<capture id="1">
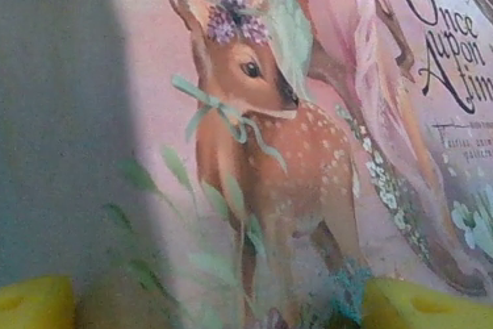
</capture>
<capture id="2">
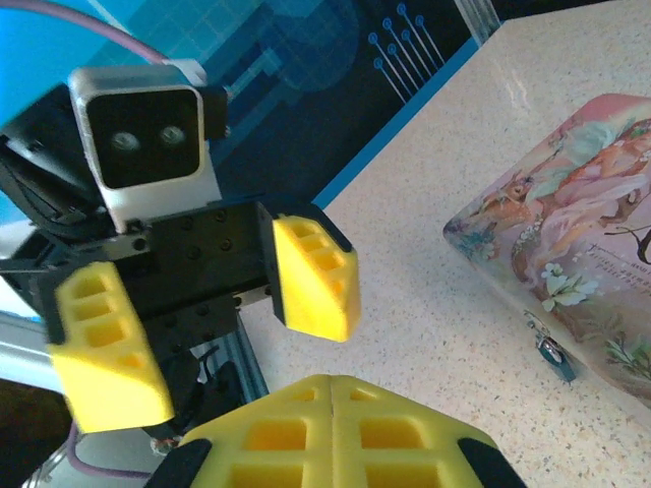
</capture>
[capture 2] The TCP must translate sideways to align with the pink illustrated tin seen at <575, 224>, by 16.7 centimeters to the right.
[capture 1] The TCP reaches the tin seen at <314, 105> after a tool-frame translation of 2.1 centimeters to the right, 2.4 centimeters up and 3.5 centimeters forward.
